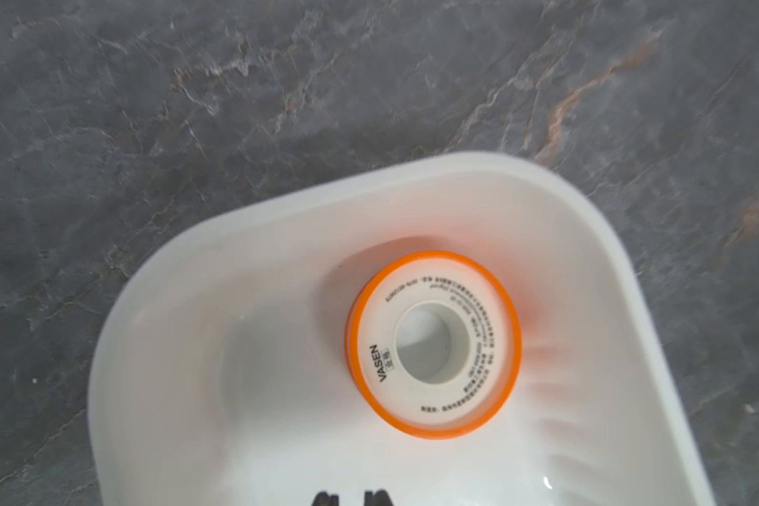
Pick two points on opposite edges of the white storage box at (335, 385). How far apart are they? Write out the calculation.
True size ~ 16.8 cm
Edges: (89, 385), (673, 385)
Size in the image = 673 - 89 = 584 px
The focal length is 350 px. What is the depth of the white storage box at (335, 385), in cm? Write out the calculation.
Distance = focal length * true size / size in the image = 350 * 16.8 / 584 = 10.1 cm
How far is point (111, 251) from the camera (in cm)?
16.4
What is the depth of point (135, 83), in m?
0.173
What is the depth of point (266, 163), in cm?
17.3
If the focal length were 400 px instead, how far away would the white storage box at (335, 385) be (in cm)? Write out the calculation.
Distance = focal length * true size / size in the image = 400 * 16.8 / 584 = 11.5 cm
